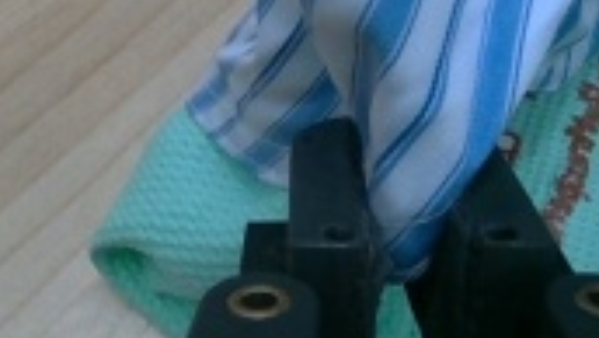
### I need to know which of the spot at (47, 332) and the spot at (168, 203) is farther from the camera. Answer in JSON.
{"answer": "spot at (47, 332)"}

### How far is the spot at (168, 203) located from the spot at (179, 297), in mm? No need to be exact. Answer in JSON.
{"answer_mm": 29}

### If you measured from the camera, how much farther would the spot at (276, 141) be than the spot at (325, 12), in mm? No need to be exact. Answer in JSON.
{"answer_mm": 27}

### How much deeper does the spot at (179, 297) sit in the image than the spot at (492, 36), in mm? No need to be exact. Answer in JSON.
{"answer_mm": 68}

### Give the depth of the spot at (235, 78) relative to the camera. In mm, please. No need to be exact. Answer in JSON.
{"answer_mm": 106}

